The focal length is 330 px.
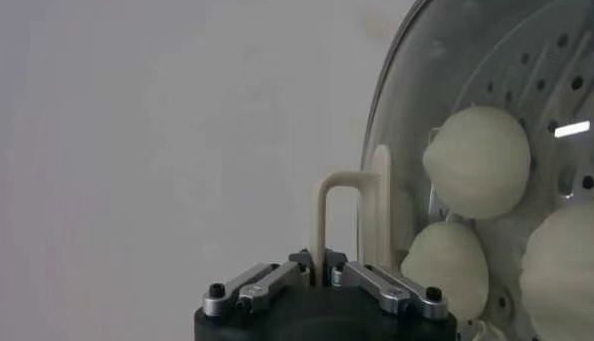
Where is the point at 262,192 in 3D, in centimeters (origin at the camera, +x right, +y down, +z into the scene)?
(-5.0, 3.2, 48.3)

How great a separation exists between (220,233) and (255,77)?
24.1 centimetres

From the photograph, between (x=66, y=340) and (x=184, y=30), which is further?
(x=184, y=30)

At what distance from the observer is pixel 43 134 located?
474mm

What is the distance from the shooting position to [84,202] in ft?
1.516

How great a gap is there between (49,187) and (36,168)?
3.4 centimetres

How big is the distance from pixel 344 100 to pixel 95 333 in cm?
47.9

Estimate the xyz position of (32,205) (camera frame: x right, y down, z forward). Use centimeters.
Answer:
(-36.4, 4.8, 45.5)

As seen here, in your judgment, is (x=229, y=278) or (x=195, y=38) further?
(x=195, y=38)

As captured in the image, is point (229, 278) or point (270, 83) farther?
point (270, 83)

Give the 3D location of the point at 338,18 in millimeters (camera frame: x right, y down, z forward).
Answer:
(68, -249, 538)

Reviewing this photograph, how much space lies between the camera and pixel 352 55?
528 millimetres

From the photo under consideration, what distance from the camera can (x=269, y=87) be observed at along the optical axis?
1.676 ft

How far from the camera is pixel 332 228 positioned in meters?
0.487

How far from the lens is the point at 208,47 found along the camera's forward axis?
516 millimetres

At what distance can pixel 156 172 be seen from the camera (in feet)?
1.569

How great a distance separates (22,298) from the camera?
43.4cm

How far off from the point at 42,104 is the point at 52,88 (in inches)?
1.07

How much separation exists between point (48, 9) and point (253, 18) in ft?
1.022

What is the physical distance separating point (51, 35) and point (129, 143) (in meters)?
0.208

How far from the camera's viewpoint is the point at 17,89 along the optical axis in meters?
0.483
